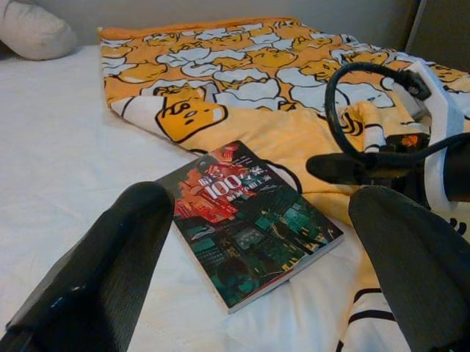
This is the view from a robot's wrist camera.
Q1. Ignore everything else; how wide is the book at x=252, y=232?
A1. To fit around the book at x=252, y=232, the fingers should spread 5.3 inches.

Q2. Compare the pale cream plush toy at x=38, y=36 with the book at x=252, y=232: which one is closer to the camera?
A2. Comparing how far the pale cream plush toy at x=38, y=36 and the book at x=252, y=232 are from the camera, the nearer is the book.

